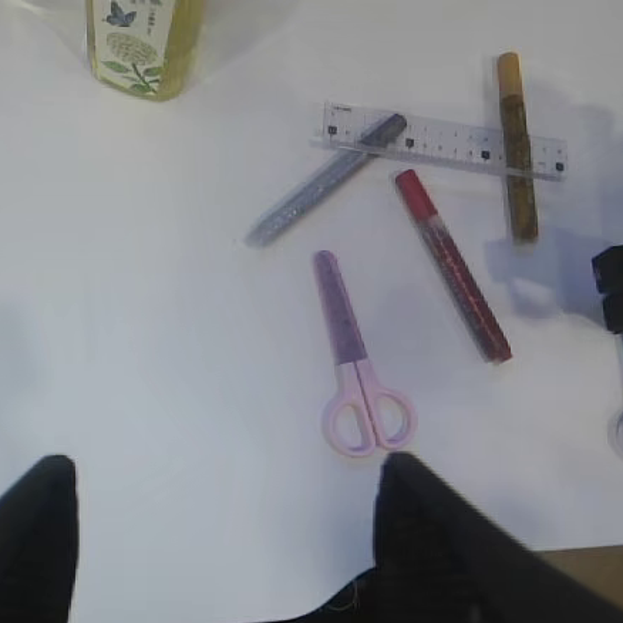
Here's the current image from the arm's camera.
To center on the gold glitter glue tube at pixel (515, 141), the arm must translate right.
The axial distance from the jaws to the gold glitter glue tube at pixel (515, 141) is 358 millimeters.
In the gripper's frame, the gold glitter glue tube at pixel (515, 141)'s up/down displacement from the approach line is 17 millimeters up.
